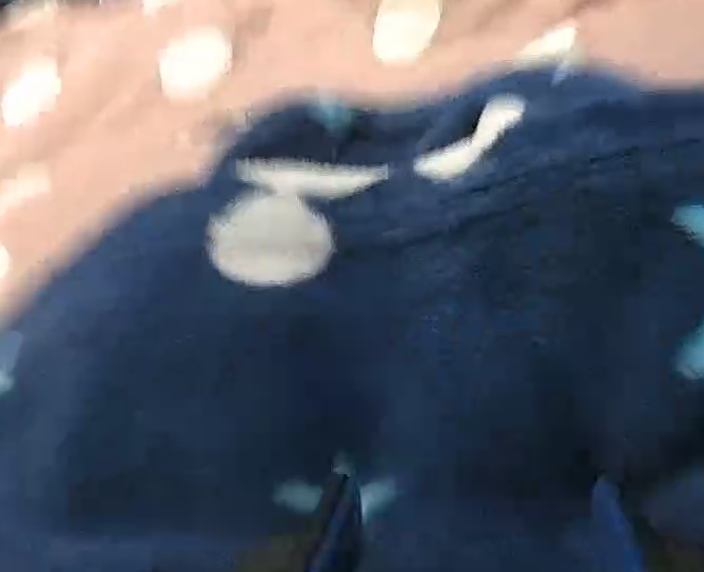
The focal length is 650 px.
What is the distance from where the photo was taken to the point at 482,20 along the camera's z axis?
43.7cm

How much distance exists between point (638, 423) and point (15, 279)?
11.93 inches

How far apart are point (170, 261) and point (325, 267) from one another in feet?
0.148

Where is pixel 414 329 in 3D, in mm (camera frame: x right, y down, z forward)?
(13, 9, 134)

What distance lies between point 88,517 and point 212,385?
4.2 centimetres

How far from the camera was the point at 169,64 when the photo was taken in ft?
1.808

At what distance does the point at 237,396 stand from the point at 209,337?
0.060 ft

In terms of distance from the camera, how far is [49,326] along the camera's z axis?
176mm

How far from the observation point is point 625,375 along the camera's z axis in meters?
0.110

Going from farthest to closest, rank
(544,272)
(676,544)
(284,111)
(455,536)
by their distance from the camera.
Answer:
(284,111)
(544,272)
(455,536)
(676,544)

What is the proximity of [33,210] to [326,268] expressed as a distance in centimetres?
30.8

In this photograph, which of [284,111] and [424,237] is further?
[284,111]

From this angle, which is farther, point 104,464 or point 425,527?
point 104,464

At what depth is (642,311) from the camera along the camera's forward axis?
0.116 meters

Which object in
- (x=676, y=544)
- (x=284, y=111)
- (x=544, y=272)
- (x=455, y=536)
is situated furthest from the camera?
(x=284, y=111)

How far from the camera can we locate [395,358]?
0.432ft

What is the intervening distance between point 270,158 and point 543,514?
5.19 inches

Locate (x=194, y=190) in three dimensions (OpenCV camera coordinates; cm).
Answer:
(-4.7, -2.8, 18.8)

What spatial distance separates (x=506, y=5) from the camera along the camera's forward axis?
0.426 m

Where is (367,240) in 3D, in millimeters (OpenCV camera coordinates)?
(3, -11, 153)

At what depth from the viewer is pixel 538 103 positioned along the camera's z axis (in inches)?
6.65

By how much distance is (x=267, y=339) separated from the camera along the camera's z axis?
0.143m

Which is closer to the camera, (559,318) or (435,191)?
(559,318)
